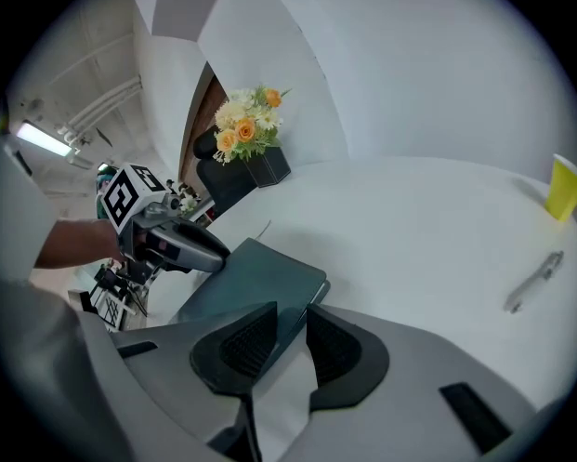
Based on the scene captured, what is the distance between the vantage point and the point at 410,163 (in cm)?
21.2

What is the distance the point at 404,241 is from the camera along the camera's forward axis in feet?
0.379

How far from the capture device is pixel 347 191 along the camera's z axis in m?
0.223

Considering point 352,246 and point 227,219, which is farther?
point 227,219

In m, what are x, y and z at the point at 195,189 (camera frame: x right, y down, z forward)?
(-2.173, -0.986, 2.895)

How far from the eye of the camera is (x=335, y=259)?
0.138 metres

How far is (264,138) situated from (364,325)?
1.026 feet

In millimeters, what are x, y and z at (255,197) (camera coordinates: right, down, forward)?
(-96, -99, 406)

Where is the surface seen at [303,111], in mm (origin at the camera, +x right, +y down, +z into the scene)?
(39, -330, 318)

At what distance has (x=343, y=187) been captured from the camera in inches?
9.49

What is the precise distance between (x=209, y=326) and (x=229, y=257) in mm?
130

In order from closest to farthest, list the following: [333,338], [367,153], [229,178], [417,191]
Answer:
[333,338]
[417,191]
[367,153]
[229,178]

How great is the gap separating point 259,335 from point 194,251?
130 millimetres

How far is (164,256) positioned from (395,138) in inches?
18.37

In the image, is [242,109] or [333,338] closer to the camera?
[333,338]

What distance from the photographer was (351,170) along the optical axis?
0.921 ft

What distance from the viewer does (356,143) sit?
301mm

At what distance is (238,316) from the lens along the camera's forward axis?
8.1 cm

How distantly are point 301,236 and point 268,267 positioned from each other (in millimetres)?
64

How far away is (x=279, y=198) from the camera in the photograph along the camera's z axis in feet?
1.055

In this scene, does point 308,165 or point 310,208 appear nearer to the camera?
point 310,208

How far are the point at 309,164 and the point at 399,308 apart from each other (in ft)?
1.490

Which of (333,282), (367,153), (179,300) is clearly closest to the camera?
(333,282)
